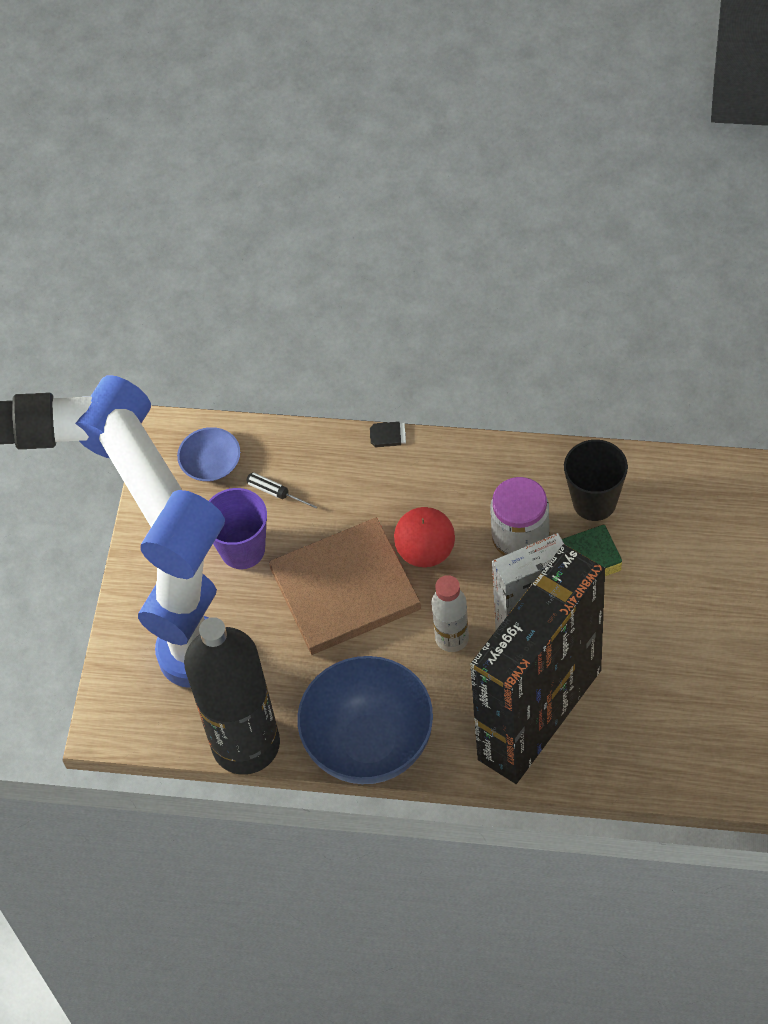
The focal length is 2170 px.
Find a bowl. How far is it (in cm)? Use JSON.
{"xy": [208, 454], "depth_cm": 297.2}
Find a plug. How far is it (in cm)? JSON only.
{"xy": [387, 434], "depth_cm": 296.4}
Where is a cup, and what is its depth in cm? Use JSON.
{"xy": [595, 478], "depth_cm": 289.6}
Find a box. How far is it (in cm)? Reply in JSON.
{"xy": [344, 585], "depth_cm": 283.3}
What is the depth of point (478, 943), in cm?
245.3
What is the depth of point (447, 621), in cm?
272.4
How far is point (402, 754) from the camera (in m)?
2.716
